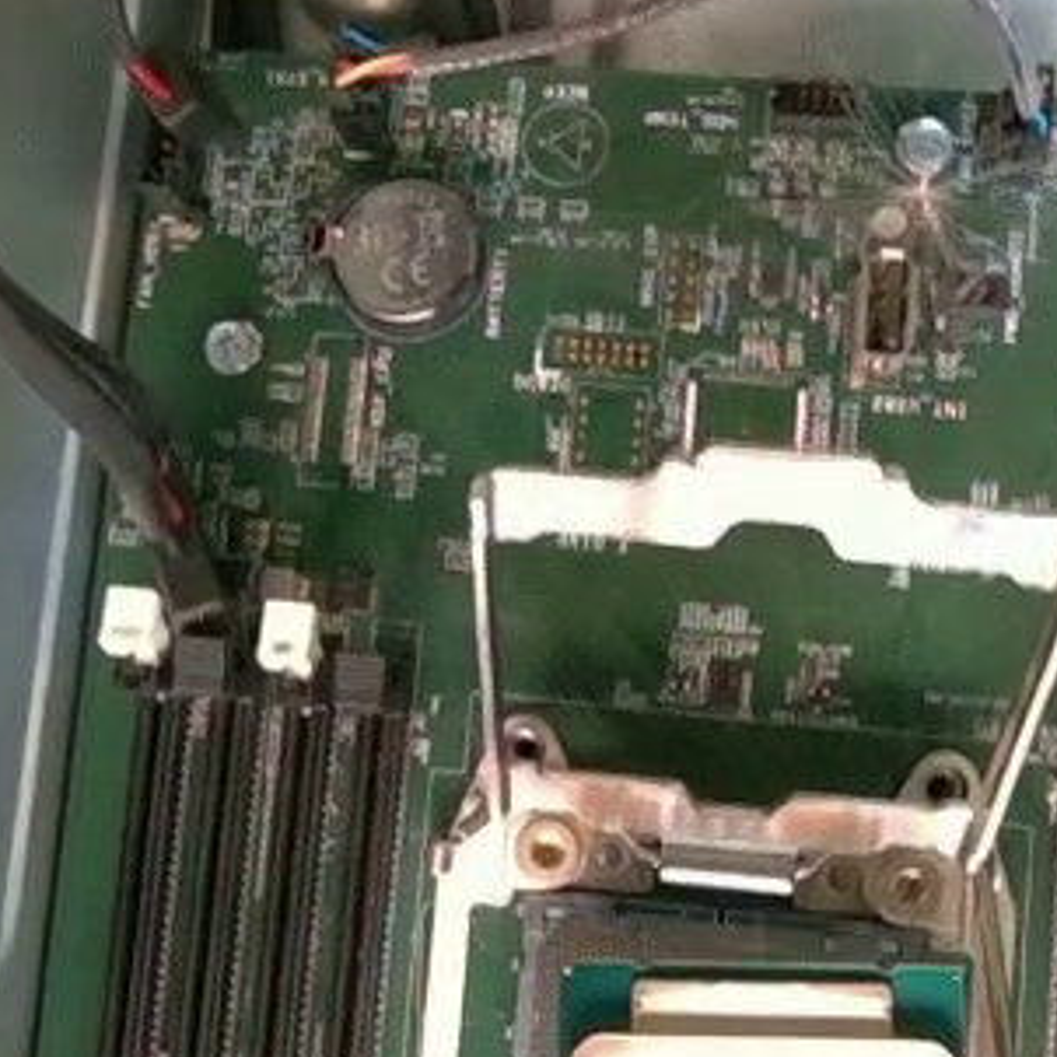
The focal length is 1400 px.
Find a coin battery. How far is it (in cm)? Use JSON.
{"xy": [407, 246], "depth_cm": 18.9}
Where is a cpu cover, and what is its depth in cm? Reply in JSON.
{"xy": [785, 502], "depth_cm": 13.4}
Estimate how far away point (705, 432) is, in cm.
19.1
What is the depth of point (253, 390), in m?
0.196
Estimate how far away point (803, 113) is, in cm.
19.0
